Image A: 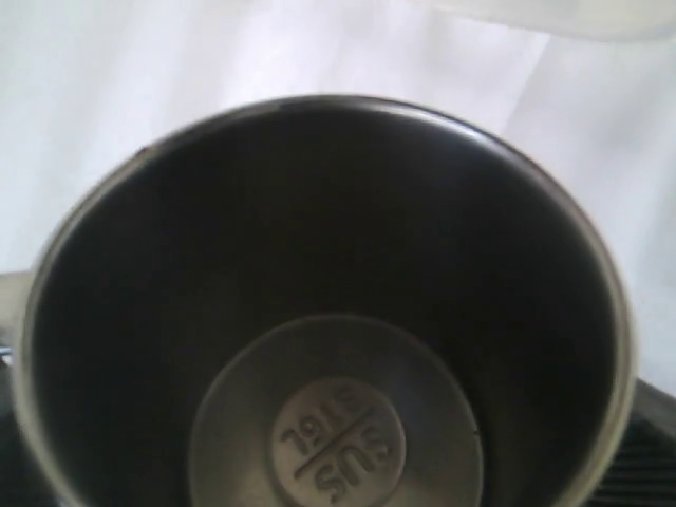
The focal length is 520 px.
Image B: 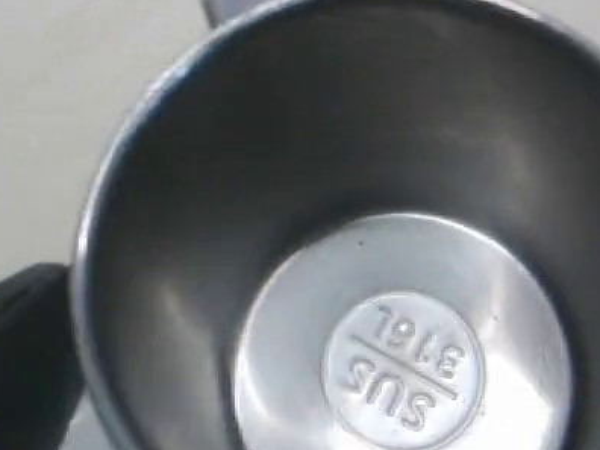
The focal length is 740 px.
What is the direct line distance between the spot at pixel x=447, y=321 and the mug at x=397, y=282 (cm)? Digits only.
1.1

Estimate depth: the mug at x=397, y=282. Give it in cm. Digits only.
13.0

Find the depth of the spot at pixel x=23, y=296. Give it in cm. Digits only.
10.1

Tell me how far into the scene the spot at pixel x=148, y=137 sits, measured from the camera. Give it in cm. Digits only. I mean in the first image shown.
59.9

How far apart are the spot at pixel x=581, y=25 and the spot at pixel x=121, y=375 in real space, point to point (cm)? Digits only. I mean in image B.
15.6

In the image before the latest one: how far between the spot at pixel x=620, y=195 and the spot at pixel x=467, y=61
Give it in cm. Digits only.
20.9

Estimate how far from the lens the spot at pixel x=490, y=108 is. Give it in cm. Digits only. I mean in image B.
11.4

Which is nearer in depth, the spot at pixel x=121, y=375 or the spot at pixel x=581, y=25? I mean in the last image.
spot at pixel x=121, y=375

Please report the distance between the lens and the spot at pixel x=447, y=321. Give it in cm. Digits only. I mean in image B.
12.6

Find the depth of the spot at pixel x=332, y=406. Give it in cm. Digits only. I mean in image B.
12.6

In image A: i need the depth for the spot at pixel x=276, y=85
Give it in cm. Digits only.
57.1

